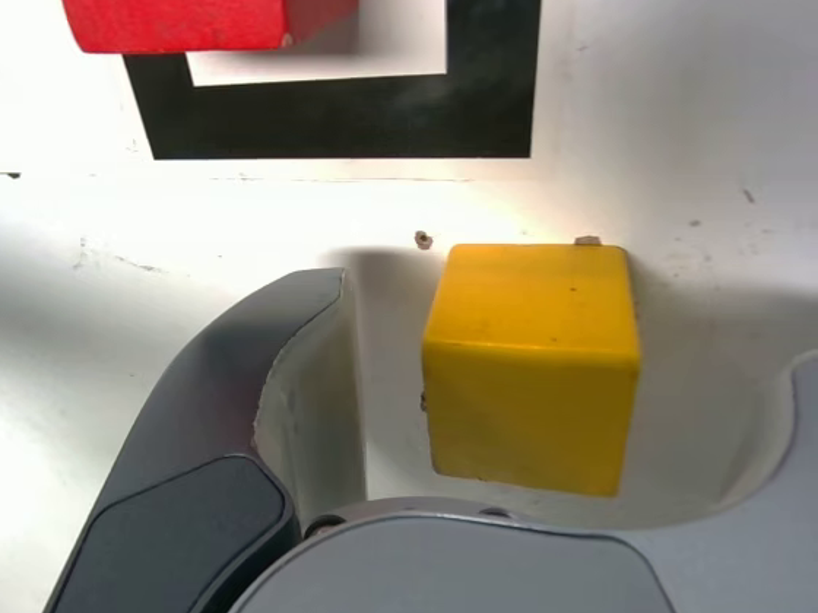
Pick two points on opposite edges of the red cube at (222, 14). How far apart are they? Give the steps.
True size ≈ 5.0 cm
Edges: (66, 14), (349, 14)
Size in pixels = 349 − 66 = 283 px
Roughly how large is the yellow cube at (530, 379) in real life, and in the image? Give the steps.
True size ≈ 5.5 cm
Edges: (530, 245), (530, 486)
Size in pixels = 486 − 245 = 241 px
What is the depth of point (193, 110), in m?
0.14
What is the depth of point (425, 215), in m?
0.14
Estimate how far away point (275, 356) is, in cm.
9.1
